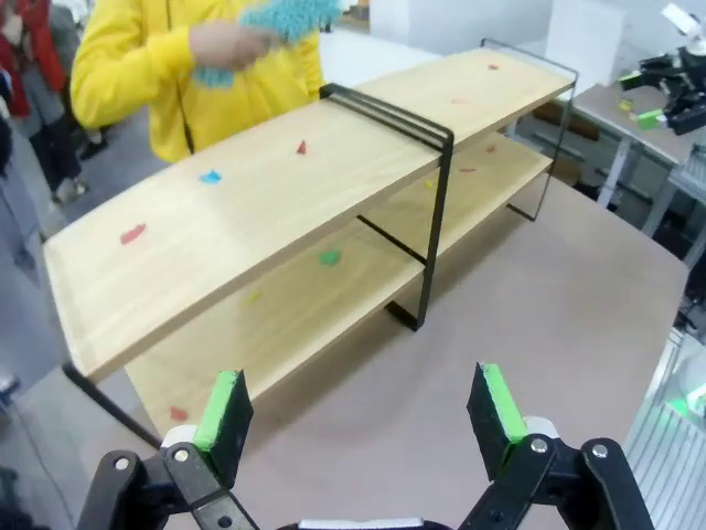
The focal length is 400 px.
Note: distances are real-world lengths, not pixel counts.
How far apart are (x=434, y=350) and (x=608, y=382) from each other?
311mm

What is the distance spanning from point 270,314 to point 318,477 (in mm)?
236

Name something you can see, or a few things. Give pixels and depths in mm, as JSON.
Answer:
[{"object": "top board", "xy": [253, 189], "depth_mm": 370}]

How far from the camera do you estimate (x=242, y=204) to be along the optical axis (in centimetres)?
35.6

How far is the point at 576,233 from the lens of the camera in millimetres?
800

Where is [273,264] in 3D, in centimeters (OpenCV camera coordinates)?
(-7.2, -1.6, 32.4)

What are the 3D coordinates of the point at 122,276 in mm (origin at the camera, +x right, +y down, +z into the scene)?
(-202, -6, 299)

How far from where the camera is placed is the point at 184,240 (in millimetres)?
327

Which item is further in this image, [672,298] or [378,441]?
[672,298]

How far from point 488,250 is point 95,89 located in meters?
0.746

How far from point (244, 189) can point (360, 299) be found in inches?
8.51

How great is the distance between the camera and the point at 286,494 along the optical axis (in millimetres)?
491

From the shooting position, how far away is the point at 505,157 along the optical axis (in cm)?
71.2

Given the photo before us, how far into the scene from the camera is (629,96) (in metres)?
1.543

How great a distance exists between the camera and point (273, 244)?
1.060ft

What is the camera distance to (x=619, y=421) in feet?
1.721

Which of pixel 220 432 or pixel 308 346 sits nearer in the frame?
pixel 220 432

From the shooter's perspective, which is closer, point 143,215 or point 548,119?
point 143,215
